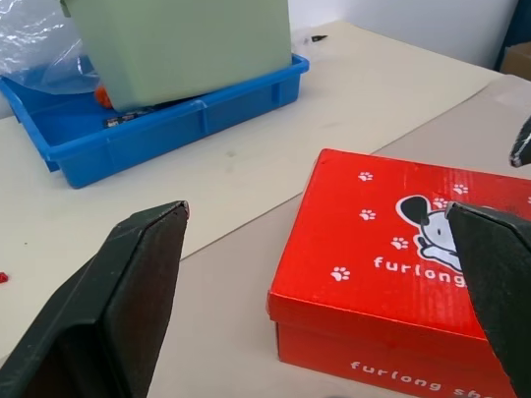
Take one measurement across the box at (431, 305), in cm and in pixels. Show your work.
Physical size ≈ 16.7 cm
Endpoints: (416, 396), (454, 168)
Size in the image = √((454 - 416)² + (396 - 168)²) = 231 px
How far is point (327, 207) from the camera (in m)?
0.269
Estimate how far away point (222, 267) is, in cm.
33.4
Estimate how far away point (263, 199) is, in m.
0.404
